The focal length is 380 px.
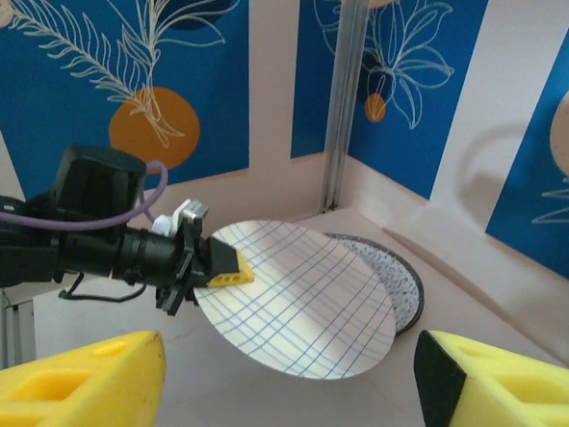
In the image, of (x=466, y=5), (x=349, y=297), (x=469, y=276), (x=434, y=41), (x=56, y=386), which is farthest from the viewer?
(x=469, y=276)

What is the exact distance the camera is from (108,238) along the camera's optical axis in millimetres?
358

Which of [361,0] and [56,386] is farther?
[361,0]

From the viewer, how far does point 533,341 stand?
629 millimetres

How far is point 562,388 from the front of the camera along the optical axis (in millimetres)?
66

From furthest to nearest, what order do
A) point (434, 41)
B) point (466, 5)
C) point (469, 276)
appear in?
1. point (469, 276)
2. point (434, 41)
3. point (466, 5)

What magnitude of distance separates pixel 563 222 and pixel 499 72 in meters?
0.24

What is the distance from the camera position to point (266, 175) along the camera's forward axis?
86.6cm

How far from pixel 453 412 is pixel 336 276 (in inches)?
17.24

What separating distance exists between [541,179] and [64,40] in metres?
0.73

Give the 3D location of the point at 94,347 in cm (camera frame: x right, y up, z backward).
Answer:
(-4.1, -2.9, -8.1)

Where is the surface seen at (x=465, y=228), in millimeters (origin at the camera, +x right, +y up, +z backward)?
(334, -28, -694)

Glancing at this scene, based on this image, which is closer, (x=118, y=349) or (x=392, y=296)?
(x=118, y=349)

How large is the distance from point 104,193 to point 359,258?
35.4 cm

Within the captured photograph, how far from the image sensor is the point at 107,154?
34.6 centimetres

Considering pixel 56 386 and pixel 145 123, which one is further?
pixel 145 123

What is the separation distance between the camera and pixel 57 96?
57.1 centimetres

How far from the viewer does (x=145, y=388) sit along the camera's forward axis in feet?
0.27

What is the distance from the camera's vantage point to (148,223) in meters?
0.75

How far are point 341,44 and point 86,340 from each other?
2.387 feet

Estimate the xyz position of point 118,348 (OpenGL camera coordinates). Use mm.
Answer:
(-35, -29, -80)

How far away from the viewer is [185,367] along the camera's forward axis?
546mm

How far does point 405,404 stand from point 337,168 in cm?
56.9
